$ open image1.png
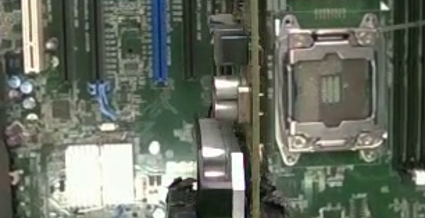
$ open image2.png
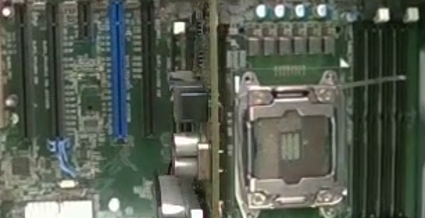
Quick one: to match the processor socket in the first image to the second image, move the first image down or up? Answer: down
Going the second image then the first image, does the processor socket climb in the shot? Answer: yes
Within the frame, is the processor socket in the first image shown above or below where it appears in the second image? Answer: above
